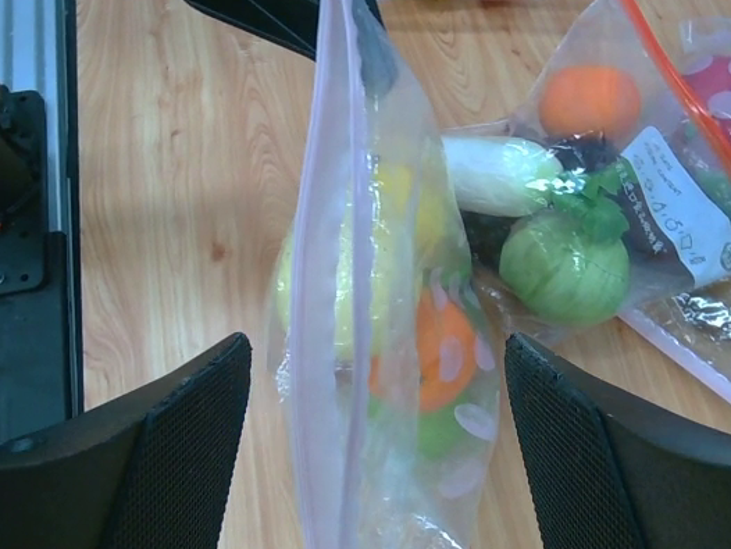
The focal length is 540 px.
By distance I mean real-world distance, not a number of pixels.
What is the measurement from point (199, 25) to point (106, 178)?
190 mm

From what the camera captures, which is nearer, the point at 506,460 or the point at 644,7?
the point at 506,460

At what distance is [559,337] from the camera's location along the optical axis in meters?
0.443

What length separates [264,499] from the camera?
402 mm

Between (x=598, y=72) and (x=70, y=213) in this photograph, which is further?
(x=70, y=213)

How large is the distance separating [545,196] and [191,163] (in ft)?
1.040

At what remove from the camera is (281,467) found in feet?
1.346

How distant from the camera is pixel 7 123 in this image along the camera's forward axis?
498 millimetres

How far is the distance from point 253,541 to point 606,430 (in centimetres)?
37.2

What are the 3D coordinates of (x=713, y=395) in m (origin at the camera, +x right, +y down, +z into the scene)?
(0.288, 0.100, 0.432)

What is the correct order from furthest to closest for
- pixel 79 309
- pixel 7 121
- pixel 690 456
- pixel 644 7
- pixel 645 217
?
pixel 644 7 → pixel 7 121 → pixel 79 309 → pixel 645 217 → pixel 690 456

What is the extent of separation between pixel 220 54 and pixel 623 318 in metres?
0.453

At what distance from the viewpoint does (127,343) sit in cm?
44.1

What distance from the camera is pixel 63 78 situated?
1.740 feet

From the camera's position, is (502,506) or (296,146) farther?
(296,146)

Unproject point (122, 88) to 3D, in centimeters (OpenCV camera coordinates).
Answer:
(-23.5, -18.1, 52.6)

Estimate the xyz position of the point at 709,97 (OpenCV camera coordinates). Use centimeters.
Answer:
(27.9, -14.3, 42.4)

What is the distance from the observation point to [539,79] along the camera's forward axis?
417mm

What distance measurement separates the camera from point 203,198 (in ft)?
1.598

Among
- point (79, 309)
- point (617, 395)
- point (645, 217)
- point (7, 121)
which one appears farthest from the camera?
point (7, 121)

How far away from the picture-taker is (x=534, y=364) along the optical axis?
0.125 m

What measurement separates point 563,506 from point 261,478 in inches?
13.49

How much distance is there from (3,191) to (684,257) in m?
0.528
